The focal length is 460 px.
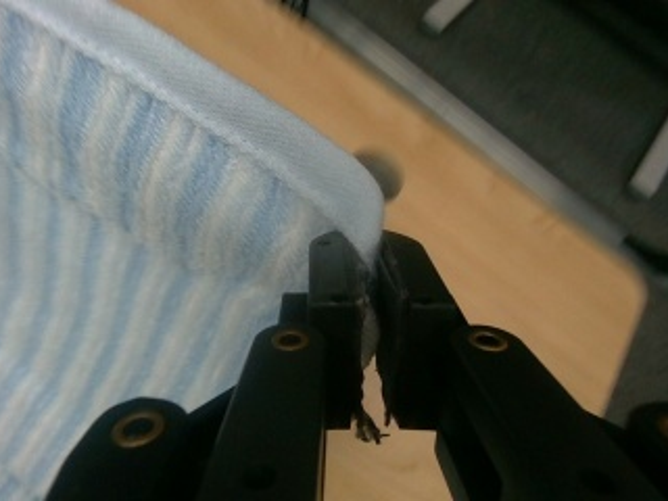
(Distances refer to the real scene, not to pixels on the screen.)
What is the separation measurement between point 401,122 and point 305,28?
0.125 m

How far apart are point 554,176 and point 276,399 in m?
1.427

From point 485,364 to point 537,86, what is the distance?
1577 mm

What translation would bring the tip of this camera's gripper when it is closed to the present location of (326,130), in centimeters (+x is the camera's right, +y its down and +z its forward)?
(-1.1, -10.8, 27.0)

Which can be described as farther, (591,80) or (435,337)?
(591,80)

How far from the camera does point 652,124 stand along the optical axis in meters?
1.475

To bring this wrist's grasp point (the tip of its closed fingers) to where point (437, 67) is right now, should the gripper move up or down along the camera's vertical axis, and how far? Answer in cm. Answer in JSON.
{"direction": "up", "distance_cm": 55.1}

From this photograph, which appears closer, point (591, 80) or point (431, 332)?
point (431, 332)

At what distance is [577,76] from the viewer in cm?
148.1

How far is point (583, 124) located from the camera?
55.58 inches

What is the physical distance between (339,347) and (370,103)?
359mm

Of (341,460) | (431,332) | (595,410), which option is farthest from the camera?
(595,410)

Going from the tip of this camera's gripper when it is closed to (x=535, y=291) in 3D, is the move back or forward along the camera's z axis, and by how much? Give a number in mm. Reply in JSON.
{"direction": "forward", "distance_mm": 269}

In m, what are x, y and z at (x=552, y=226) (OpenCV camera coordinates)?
(0.193, -0.021, 0.409)

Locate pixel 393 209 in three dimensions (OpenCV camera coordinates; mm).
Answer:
(48, -33, 373)

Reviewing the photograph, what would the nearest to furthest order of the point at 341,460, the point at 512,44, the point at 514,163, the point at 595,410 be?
the point at 341,460 → the point at 595,410 → the point at 514,163 → the point at 512,44

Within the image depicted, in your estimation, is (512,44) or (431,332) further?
(512,44)

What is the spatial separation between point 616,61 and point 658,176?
47.5 cm

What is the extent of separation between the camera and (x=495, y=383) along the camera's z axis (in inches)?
2.54

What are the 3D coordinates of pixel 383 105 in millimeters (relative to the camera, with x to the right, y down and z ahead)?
(44, -130, 407)

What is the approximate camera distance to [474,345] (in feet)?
0.241

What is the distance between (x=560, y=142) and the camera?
4.479 ft

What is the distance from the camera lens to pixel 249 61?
385mm

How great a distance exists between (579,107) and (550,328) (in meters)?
1.314

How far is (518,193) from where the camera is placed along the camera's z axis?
0.413m

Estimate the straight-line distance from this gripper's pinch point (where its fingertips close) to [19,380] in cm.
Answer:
23.2

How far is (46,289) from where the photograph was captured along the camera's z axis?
229mm
